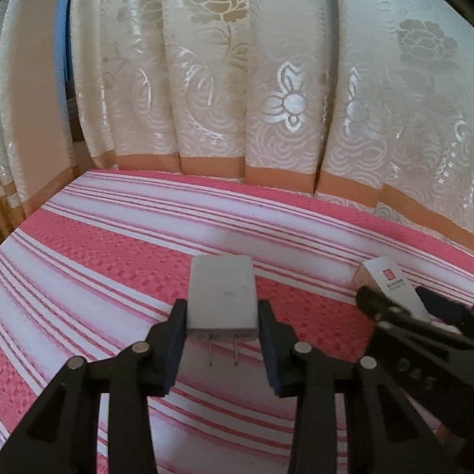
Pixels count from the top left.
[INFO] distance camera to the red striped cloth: 183 mm
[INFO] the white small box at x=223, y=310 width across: 36 mm
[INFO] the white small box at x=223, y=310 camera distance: 107 mm
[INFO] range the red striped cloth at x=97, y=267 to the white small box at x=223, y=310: 138 mm
